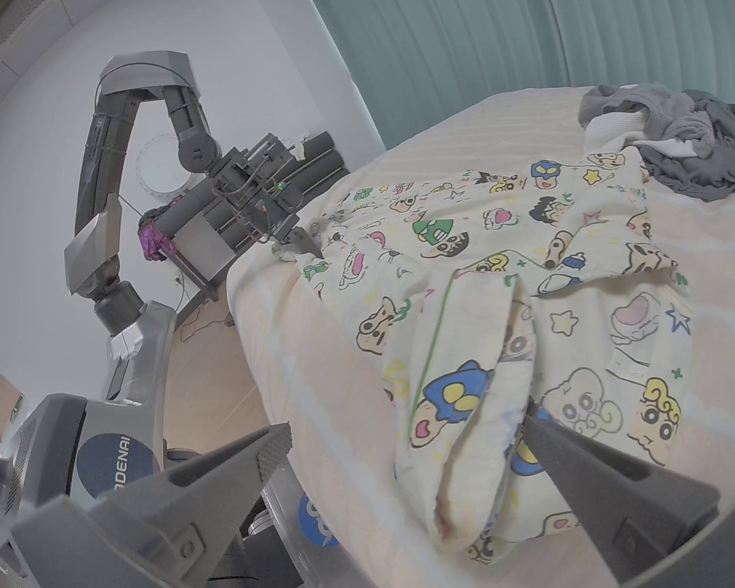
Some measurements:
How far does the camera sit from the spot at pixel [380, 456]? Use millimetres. It's about 141 mm away.
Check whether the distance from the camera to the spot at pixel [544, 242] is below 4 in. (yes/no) No
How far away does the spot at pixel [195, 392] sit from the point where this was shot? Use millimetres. I'd say 1201 mm.
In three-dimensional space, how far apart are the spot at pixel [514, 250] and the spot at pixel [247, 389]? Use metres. approx 1.138 m
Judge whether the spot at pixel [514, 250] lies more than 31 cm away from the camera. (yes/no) No
